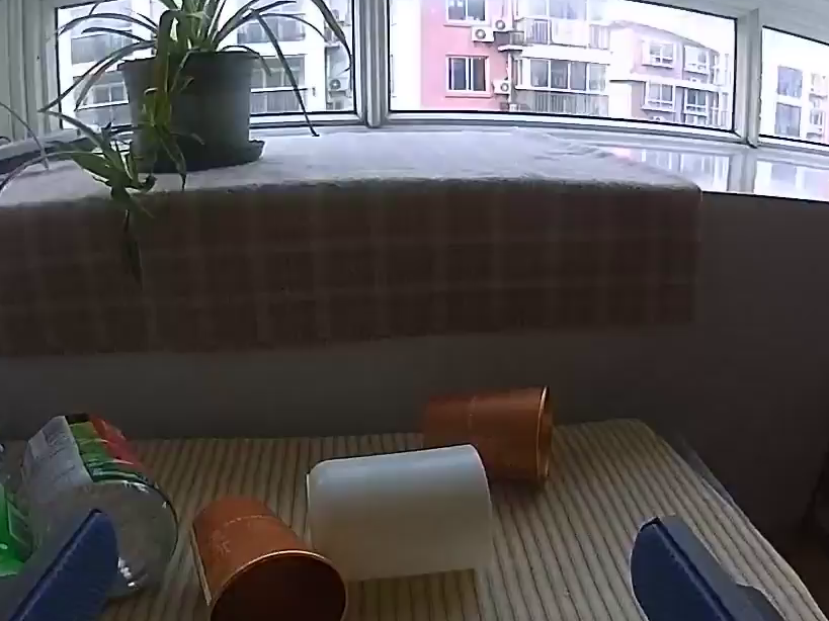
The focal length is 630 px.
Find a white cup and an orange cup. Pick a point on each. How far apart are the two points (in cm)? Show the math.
White cup: at (390, 514), depth ≈ 32.2 cm
Orange cup: at (507, 428), depth ≈ 41.4 cm
Gap in the image plane ≈ 8.9 cm
Depth gap = 41.4 − 32.2 = 9.2 cm
Distance = √(gap in the image plane² + depth gap²) = √(8.9² + 9.2²) = 12.8 cm
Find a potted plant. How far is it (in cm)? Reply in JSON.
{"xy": [192, 121], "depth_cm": 58.4}
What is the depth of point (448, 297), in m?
0.523
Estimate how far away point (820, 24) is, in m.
1.174
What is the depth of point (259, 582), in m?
0.323
